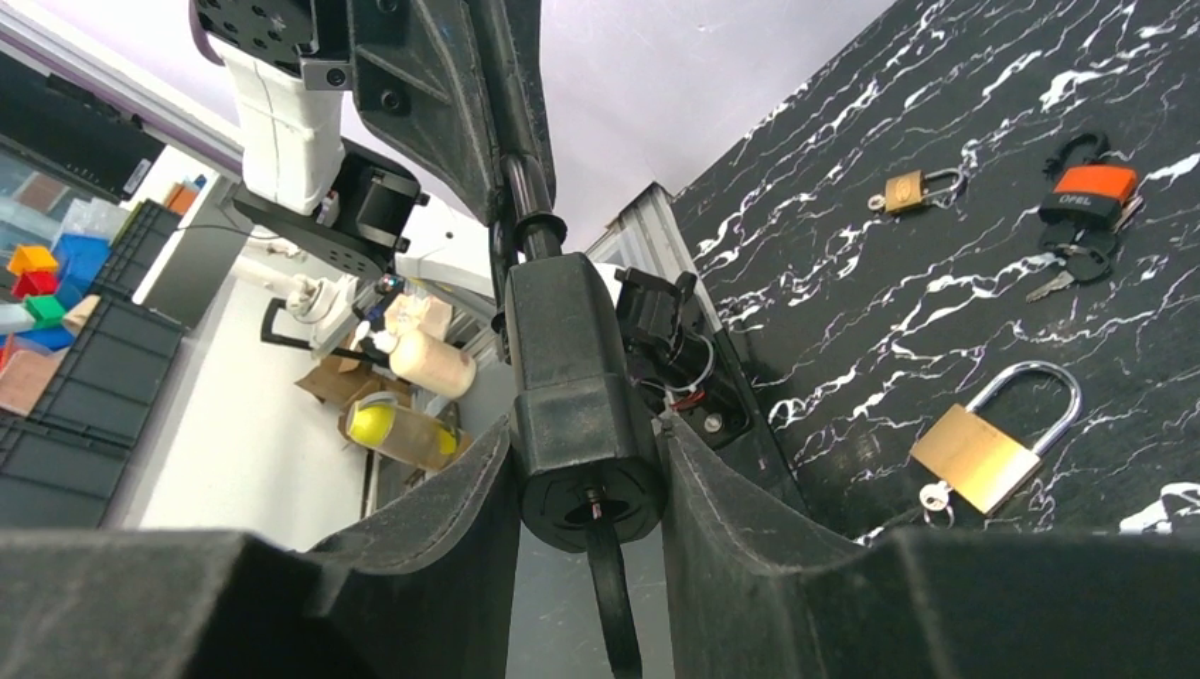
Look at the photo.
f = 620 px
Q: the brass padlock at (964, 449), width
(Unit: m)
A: Looks like 0.062 m.
